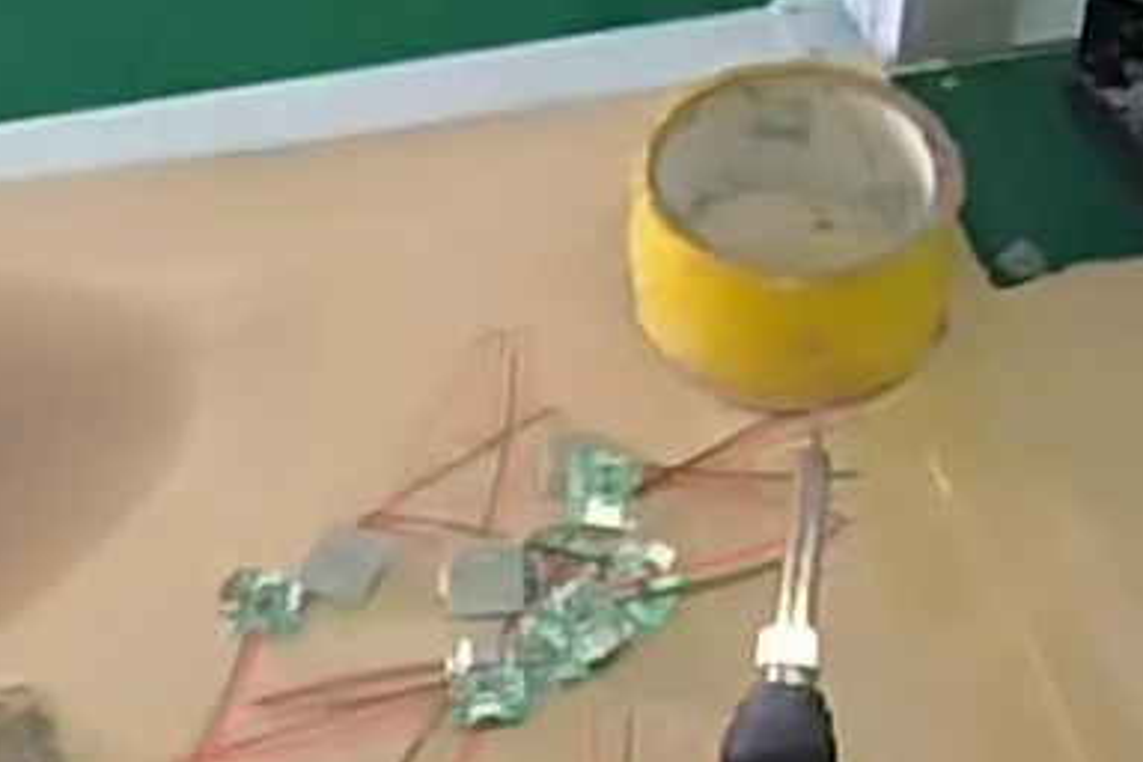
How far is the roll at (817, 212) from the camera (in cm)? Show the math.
Edges: (797, 59), (795, 410)
Real size: about 9.4 cm
Size in pixels = sqrt((797 - 795)^2 + (410 - 59)^2) = 351 px
Focal length: about 2020 px
Depth = focal length * real size / size in pixels = 2020 * 9.4 / 351 = 54.1 cm
